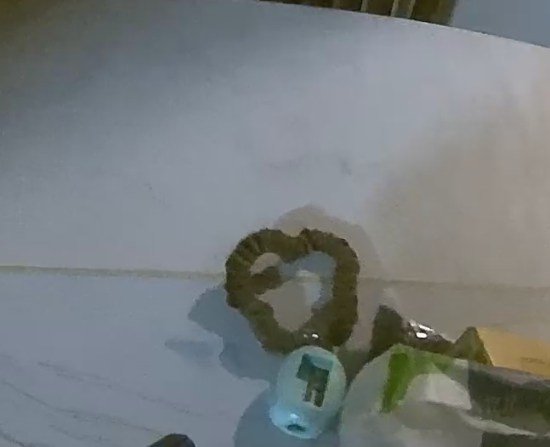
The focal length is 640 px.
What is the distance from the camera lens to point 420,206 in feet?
1.183

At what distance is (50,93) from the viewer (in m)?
0.389

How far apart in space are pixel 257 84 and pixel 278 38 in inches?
2.87

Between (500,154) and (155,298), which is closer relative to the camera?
(155,298)

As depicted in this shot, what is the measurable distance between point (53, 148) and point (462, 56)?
339 millimetres

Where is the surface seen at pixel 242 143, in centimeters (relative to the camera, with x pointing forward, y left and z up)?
(38.0, 2.0, 4.8)

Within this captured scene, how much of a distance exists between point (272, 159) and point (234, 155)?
2.3 cm

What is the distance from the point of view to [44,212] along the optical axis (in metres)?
0.314

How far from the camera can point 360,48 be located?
19.46 inches

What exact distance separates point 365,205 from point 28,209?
186 mm

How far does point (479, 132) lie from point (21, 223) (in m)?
0.302

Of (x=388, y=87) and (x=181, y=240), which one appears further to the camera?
(x=388, y=87)

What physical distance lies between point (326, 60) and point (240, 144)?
131 millimetres

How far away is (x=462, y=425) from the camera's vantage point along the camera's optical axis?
6.56 inches

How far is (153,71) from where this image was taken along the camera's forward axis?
422mm

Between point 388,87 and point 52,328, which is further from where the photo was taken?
point 388,87

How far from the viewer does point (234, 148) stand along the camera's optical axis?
0.375m

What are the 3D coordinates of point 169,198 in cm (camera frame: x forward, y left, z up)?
(33.6, 5.7, 1.4)

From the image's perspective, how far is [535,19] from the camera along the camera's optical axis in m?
1.070

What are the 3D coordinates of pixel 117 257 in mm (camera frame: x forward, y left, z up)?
(301, 77, -15)

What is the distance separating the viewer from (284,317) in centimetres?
28.8
